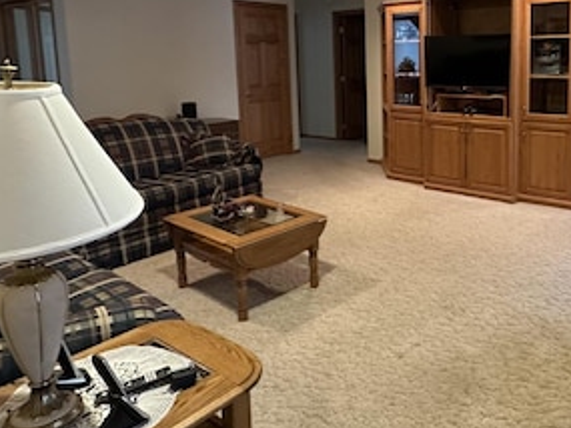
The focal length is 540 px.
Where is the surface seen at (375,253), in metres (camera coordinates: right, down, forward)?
(0.65, 0.25, 3.79)

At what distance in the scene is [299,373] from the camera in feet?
8.44

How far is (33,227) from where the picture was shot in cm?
113

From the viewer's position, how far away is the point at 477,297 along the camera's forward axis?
9.96ft

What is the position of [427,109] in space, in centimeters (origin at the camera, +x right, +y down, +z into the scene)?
(142, -105, 517)

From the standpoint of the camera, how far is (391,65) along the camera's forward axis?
18.0 ft

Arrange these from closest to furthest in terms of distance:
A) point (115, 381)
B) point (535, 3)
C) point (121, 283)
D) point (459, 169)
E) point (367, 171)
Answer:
point (115, 381)
point (121, 283)
point (535, 3)
point (459, 169)
point (367, 171)

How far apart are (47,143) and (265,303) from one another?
221 centimetres

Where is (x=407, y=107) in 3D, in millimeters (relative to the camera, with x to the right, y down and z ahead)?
(1274, -1109, 5405)

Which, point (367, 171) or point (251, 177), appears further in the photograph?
point (367, 171)

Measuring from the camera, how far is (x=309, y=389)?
2.46m

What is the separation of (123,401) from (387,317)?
1.73 m

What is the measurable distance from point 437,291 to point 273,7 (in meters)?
4.97

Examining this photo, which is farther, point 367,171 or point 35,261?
point 367,171

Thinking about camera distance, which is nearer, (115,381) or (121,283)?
(115,381)

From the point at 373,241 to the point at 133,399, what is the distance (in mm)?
2721

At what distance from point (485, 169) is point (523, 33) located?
130cm

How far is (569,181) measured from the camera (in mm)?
4295

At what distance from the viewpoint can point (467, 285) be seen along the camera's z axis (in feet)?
10.5

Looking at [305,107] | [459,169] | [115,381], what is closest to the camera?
[115,381]

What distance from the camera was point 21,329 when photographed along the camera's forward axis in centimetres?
128

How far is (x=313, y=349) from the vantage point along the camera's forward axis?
2.74 metres

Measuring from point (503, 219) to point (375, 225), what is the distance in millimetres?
1062
